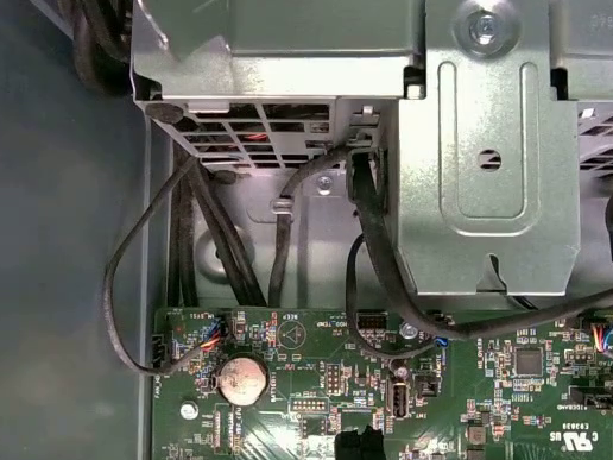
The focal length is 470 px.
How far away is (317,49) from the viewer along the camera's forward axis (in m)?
0.129

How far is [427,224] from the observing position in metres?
0.123

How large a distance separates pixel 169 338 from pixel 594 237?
198 millimetres

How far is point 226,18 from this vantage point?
5.16 inches

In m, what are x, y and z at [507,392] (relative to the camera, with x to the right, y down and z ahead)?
(0.087, 0.070, 0.196)

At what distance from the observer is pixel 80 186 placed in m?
0.152

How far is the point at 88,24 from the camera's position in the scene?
0.131m

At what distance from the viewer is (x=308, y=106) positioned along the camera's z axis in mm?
139

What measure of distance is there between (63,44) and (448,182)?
4.69 inches

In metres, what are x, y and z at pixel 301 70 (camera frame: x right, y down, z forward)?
(-0.001, -0.043, 0.131)

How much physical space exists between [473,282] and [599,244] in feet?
0.430

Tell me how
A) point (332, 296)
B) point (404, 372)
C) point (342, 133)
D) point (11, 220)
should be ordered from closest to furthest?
point (11, 220), point (342, 133), point (404, 372), point (332, 296)

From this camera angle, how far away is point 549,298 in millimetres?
204

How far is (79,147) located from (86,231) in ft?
0.087

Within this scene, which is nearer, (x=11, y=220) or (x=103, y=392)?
(x=11, y=220)

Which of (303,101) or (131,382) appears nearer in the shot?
(303,101)

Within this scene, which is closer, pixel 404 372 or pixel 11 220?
pixel 11 220

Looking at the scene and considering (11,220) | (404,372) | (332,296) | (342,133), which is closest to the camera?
(11,220)

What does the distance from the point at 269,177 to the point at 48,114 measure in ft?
0.349

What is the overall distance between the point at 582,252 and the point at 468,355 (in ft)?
0.245

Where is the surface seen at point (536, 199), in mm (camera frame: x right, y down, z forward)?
(61, -8, 122)

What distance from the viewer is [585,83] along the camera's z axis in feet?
0.418

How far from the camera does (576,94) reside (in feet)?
0.417
